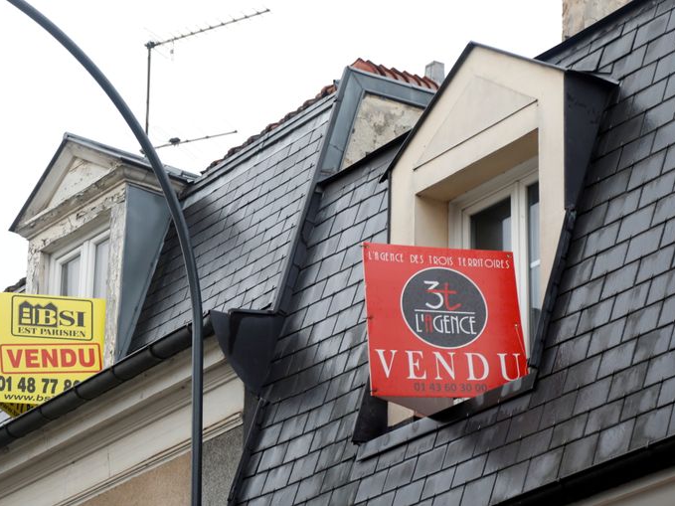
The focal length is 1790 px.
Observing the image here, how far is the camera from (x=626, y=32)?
11.2 meters

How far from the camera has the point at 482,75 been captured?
11782 millimetres

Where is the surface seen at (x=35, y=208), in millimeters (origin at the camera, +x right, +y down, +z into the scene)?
(-2905, -430, 17210)

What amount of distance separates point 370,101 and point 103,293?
307 centimetres

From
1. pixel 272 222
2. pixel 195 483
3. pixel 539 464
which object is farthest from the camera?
pixel 272 222

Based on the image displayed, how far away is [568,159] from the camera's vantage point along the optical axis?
10614 mm

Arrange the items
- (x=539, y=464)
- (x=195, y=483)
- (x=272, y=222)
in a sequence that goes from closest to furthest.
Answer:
(x=539, y=464), (x=195, y=483), (x=272, y=222)

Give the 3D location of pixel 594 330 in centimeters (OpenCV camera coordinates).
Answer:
(139, 42, 972)

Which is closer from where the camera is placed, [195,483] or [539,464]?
[539,464]

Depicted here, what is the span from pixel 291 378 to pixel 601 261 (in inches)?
119

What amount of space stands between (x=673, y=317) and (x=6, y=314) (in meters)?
7.94

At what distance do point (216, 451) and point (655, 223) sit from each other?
14.5ft

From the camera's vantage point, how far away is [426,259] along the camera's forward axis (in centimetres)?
1079

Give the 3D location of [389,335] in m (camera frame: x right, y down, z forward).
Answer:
(0.30, 0.48, 10.48)

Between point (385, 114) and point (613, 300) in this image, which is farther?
point (385, 114)

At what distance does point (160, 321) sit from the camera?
14.6m

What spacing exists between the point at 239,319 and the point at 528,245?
7.72 ft

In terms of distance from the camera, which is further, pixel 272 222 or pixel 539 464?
pixel 272 222

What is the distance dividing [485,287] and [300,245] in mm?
2775

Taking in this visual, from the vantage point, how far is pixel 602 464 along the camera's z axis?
8832 millimetres

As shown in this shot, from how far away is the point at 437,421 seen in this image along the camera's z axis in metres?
10.6

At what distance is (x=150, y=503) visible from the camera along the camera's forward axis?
13543mm

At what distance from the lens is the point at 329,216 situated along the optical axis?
43.8 ft
